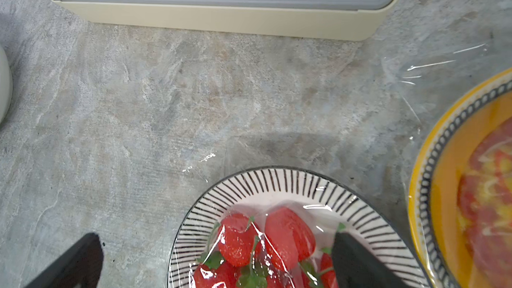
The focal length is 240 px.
Prompt: What's the sideways correction so the jaws line up with the strawberry plate at column 250, row 187? (in m) Reply in plain English.
Response: Close to 0.025 m to the right.

Prompt: What is the depth gap between the gripper fingertips and the wrap at column 268, row 251, along the approach direction only? (in m) Reply in plain English.
Response: The wrap at column 268, row 251 is 0.066 m ahead.

Prompt: Sideways distance, fingertips to the wrap at column 268, row 251? (in m) Reply in plain English.
Response: Should be 0.037 m to the right.

